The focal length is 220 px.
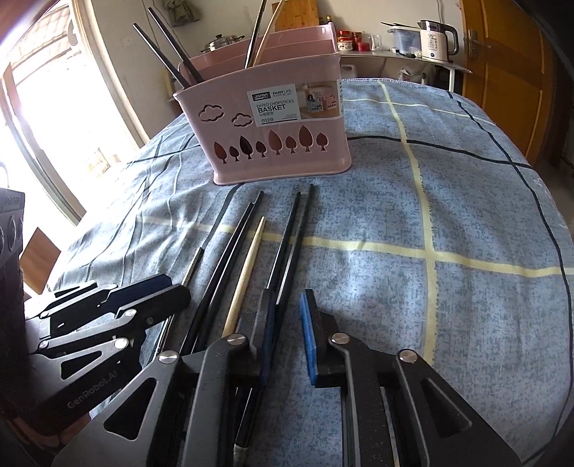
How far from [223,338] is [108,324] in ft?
0.24

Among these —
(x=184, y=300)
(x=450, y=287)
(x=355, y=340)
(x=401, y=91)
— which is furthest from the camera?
(x=401, y=91)

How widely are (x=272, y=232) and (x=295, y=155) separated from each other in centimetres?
7.9

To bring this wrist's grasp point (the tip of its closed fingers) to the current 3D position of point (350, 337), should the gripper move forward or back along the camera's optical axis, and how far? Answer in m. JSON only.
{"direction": "back", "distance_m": 0.050}

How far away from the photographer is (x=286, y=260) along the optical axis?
0.484 ft

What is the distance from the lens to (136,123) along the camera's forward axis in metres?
1.03

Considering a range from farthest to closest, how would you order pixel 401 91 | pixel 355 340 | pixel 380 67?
pixel 380 67 > pixel 401 91 > pixel 355 340

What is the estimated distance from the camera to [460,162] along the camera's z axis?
0.17 m

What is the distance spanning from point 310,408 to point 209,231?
15.6 cm

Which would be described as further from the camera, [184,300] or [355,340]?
[184,300]

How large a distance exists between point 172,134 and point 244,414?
51.0 cm

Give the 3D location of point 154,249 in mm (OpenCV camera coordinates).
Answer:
(-125, 8, 184)

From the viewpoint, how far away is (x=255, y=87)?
141mm

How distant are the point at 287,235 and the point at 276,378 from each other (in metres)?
0.10

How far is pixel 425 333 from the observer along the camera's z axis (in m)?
0.10

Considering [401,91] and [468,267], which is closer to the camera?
[468,267]

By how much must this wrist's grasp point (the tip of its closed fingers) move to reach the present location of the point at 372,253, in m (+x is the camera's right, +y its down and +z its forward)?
(0.055, -0.029, 0.006)

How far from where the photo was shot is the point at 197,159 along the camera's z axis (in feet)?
0.91

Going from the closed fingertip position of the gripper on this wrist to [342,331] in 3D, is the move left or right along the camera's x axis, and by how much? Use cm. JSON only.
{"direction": "right", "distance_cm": 3.0}

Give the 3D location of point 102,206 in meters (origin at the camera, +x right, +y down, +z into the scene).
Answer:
(-0.336, -0.065, 0.296)

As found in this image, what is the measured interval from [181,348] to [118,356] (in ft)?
0.19

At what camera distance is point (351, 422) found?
0.04 meters

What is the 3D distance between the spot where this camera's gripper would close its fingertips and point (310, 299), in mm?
23

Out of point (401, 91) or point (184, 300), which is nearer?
point (184, 300)

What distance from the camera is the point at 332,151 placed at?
0.606 feet

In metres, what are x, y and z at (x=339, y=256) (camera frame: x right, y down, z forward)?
(0.035, 0.010, 0.141)

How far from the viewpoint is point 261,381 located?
2.57 inches
